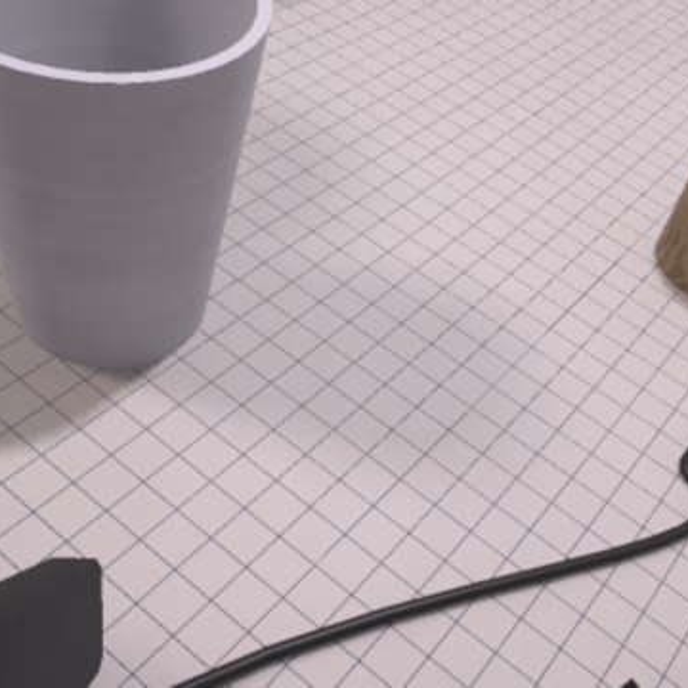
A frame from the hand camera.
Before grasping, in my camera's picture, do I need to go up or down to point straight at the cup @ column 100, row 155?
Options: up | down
up
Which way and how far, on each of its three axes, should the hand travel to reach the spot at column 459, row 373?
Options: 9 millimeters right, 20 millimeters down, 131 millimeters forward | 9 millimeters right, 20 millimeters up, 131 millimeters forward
9 millimeters right, 20 millimeters up, 131 millimeters forward
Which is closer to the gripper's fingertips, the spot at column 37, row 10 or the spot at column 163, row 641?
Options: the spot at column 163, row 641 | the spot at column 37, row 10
the spot at column 163, row 641
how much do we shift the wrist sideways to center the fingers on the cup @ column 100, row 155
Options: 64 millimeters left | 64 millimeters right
64 millimeters left
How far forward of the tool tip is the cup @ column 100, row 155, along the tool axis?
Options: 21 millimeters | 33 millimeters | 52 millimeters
52 millimeters
